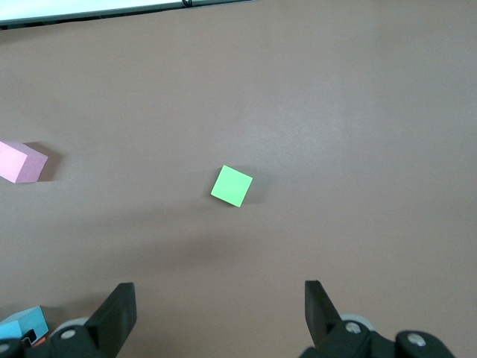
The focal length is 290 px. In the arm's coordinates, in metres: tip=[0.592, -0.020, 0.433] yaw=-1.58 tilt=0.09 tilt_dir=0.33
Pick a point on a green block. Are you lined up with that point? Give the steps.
Green block: pixel (232, 186)
Spot straight below the gripper: (239, 205)
Error right in the image ≈ -0.012 m
Error up in the image ≈ 0.036 m
Image right, in the arm's axes = (cos(yaw), sin(yaw)) = (cos(-1.58), sin(-1.58)) = (-0.009, -1.000)
Image up, in the arm's axes = (-sin(yaw), cos(yaw)) = (1.000, -0.009)
Move = error right * image right + error up * image up = -0.012 * (-0.009, -1.000) + 0.036 * (1.000, -0.009) = (0.036, 0.012) m
Goal = tip + move = (0.592, -0.020) + (0.036, 0.012) = (0.628, -0.008) m
Length of the move = sqrt(0.036^2 + 0.012^2) = 0.038 m
Lined up (within 0.02 m)? 0.038 >= 0.02, so no
